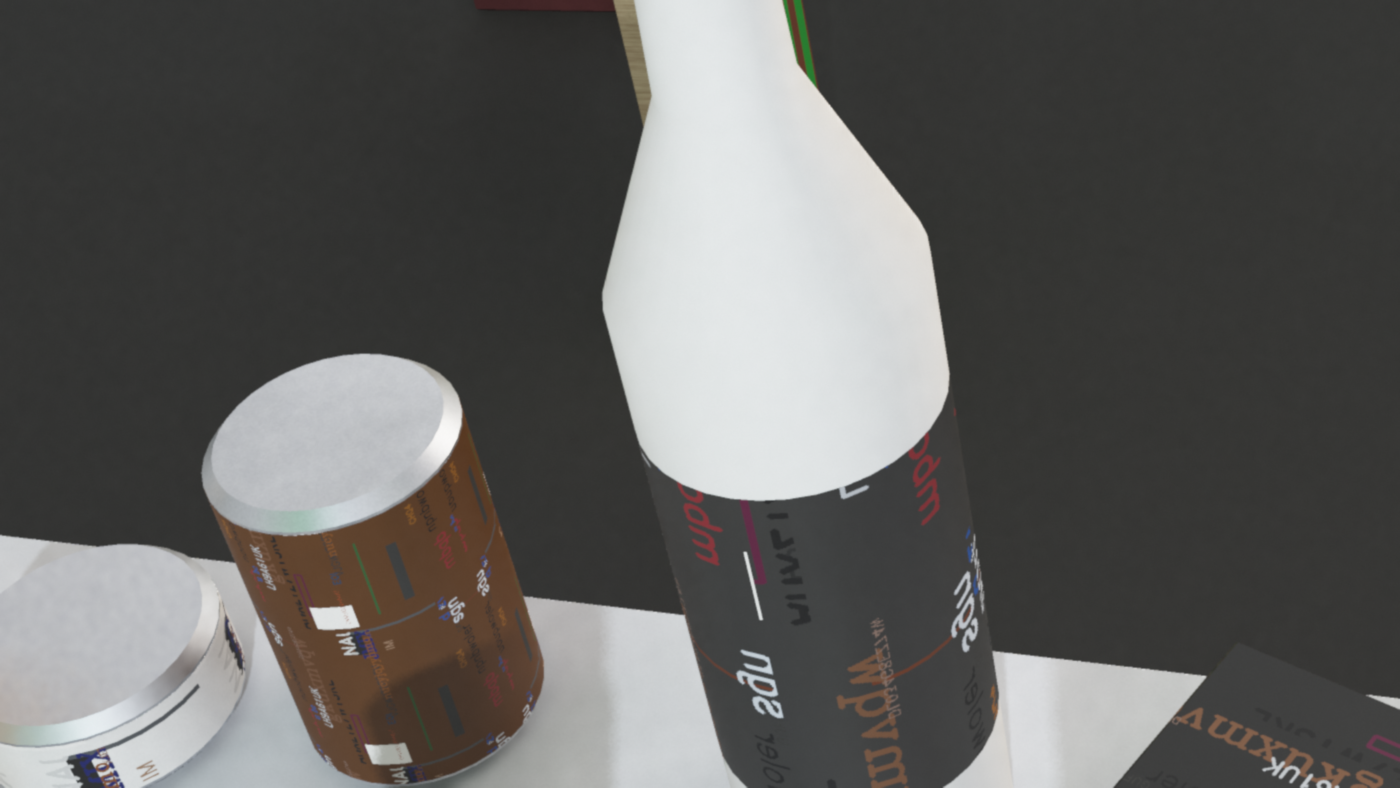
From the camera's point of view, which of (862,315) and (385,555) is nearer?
(862,315)

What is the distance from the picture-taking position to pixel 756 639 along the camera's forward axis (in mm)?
566

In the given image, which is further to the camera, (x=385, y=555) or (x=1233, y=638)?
(x=1233, y=638)

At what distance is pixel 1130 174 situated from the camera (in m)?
2.225

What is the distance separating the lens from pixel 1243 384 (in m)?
1.965

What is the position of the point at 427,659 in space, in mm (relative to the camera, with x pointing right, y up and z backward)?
(-76, -74, -660)

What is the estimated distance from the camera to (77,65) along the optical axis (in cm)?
278.8

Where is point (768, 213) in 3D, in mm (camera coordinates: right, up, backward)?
(15, 38, -501)

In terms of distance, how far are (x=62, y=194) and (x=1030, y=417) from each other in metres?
1.156

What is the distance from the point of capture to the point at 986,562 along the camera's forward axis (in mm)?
1859

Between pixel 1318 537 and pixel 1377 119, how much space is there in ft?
1.877

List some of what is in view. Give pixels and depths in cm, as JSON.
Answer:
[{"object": "can", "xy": [377, 567], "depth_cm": 63.5}]

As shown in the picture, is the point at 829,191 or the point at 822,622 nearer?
the point at 829,191

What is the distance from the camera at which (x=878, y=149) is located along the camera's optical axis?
233.6 cm

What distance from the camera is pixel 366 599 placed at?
641 millimetres

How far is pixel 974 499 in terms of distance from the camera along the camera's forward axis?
1918mm

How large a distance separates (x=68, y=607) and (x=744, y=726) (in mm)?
248

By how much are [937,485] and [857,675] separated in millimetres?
52
